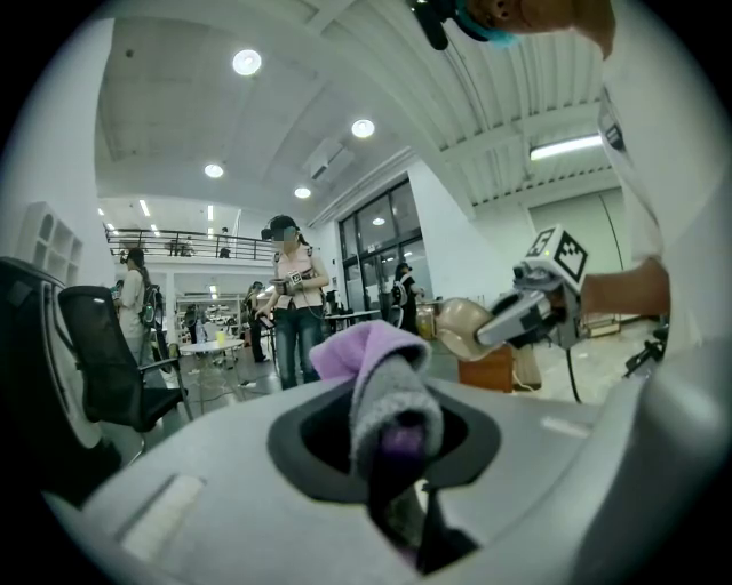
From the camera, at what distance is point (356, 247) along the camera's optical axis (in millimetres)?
6261

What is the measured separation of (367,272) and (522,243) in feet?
14.769

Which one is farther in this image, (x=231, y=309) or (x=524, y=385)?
(x=231, y=309)

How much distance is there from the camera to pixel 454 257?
150.08 inches

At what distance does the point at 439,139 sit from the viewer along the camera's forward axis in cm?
169.7

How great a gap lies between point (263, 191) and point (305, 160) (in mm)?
2206

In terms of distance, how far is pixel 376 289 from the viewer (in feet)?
18.687

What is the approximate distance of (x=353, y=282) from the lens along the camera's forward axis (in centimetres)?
635.7

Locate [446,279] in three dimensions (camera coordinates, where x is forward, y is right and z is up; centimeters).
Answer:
(394.1, 167.0, 25.2)

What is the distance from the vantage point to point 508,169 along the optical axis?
2.141 meters

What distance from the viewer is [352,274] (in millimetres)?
6406

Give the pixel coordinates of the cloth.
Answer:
(372, 378)

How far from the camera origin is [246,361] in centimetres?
288.6

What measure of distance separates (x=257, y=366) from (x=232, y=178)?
6114mm

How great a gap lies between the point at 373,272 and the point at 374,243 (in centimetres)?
97.8

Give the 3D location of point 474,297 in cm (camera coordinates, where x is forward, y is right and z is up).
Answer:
(354.2, 216.5, -17.2)

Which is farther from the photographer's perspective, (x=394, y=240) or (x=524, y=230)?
(x=394, y=240)

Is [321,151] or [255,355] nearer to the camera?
[255,355]
